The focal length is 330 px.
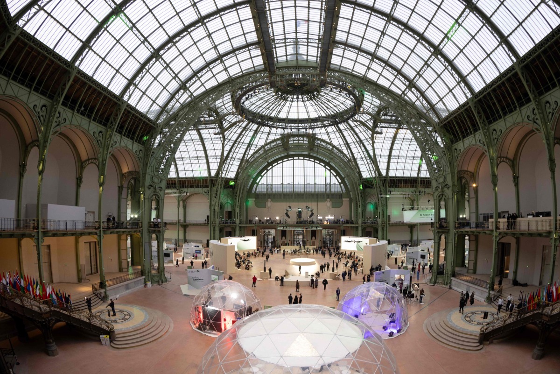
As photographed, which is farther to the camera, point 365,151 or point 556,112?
point 365,151

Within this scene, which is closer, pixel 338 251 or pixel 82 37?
pixel 82 37

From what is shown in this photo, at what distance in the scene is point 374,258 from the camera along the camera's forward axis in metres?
36.5

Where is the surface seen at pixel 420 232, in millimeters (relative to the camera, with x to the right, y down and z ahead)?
(27023, 8723, 64438)

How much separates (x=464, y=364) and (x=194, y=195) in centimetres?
5491

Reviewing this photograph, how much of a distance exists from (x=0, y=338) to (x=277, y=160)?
52.2 m

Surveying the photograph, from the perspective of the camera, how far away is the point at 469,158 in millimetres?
32406

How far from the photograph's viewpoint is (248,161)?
57.9 m

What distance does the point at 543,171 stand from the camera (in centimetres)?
2514

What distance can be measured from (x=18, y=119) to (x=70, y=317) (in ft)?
42.6

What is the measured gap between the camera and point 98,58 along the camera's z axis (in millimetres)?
23219

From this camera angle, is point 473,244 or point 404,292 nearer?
point 404,292

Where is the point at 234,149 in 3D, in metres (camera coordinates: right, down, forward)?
(-7.59, -6.25, 55.25)

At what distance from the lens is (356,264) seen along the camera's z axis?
39.5 metres

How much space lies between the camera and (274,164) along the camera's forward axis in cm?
6606

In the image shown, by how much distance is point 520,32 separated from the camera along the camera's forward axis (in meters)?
20.0

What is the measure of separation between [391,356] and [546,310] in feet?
34.0

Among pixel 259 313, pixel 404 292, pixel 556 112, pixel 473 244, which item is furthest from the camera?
pixel 473 244

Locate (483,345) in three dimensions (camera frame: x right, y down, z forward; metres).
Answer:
(10.81, 8.40, 17.75)

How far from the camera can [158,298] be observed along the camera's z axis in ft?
86.5

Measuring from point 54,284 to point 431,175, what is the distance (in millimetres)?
34279

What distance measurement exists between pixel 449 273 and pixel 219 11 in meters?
29.6

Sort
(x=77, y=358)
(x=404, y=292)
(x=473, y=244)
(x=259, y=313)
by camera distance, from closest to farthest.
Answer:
(x=259, y=313)
(x=77, y=358)
(x=404, y=292)
(x=473, y=244)
